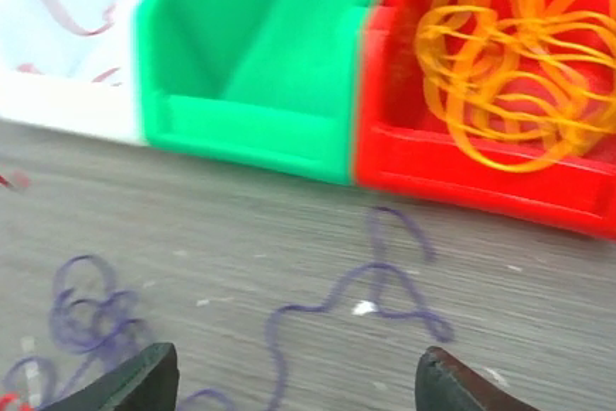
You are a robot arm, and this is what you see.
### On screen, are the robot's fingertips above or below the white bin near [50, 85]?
The robot's fingertips appear below the white bin near [50, 85] in the 2D image.

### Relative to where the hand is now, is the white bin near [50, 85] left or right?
Pretty sure it's left.

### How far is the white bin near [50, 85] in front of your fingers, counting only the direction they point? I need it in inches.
The white bin near [50, 85] is 8.9in ahead.

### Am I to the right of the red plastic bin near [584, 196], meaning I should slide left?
No.

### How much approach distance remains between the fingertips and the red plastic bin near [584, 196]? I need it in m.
0.096m more.

